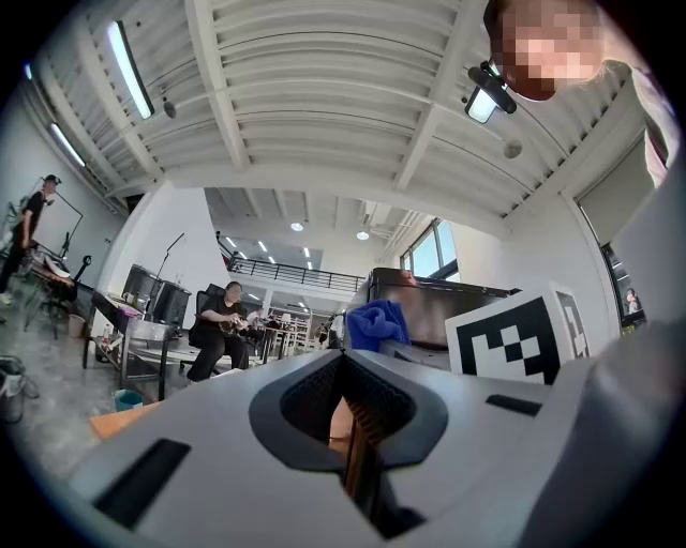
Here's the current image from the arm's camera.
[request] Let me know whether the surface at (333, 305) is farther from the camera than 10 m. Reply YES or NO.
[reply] NO.
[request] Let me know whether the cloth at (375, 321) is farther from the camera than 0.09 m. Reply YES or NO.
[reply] YES.
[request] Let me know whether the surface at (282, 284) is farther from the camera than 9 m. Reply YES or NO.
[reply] NO.
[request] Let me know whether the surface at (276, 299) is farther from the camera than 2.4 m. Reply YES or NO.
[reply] YES.
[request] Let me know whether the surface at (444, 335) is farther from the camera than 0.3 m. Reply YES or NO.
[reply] NO.
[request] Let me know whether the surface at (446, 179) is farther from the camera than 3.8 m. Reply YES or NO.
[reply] NO.
